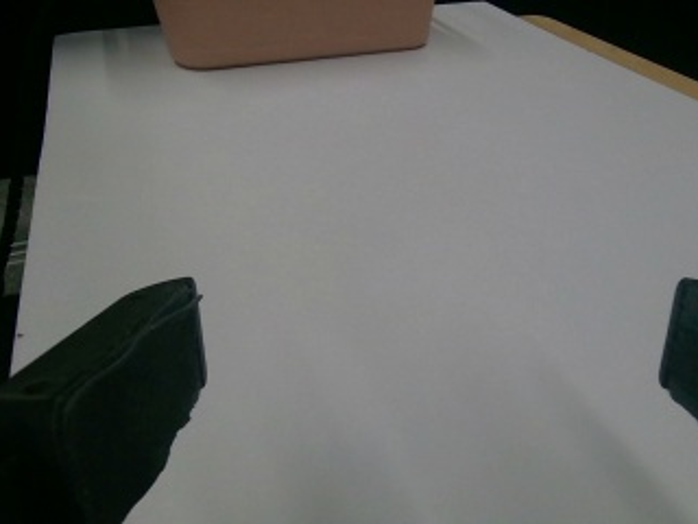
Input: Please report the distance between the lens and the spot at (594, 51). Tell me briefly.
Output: 52.0 centimeters or so.
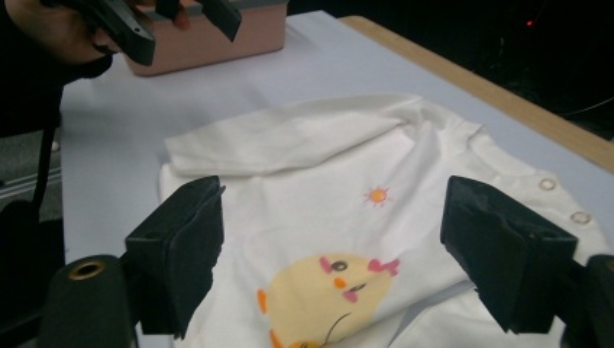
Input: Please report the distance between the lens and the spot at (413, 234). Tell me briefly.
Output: 26.4 centimeters or so.
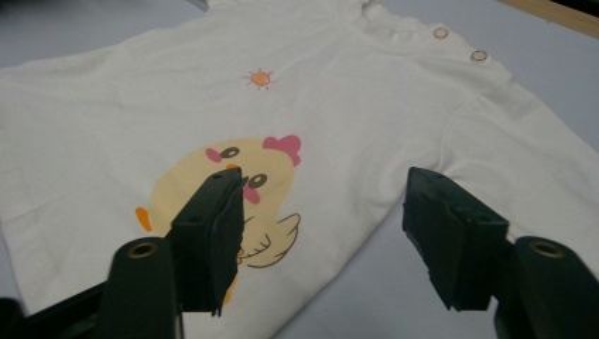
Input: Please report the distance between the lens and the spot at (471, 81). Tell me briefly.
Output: 24.1 centimeters or so.
